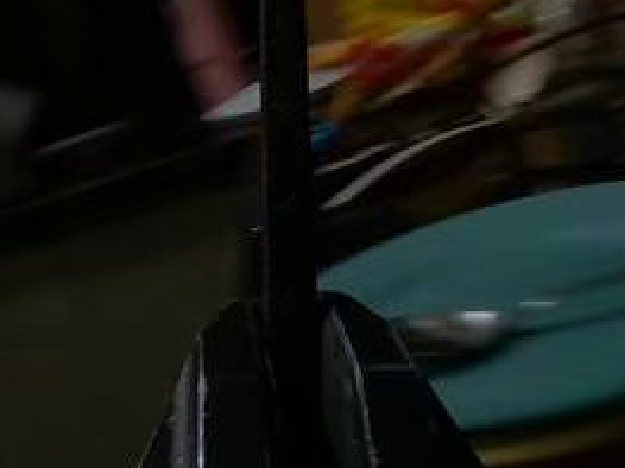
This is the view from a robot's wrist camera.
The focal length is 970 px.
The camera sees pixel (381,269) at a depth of 45 cm.
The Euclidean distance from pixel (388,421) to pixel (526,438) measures 20 cm.
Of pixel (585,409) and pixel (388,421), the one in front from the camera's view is pixel (388,421).
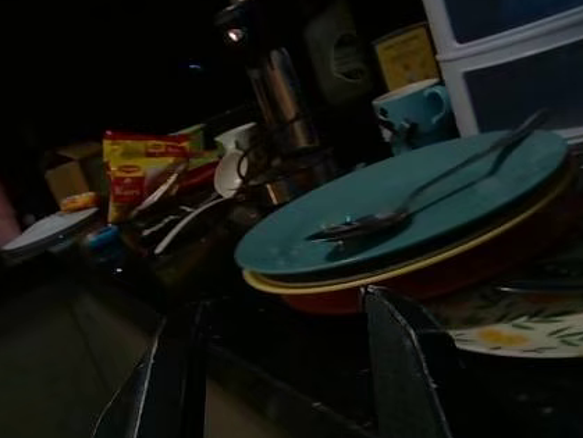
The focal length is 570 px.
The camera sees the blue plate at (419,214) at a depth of 35 cm.
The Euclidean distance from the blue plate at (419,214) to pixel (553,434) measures 17 cm.
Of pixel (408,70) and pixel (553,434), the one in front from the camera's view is pixel (553,434).
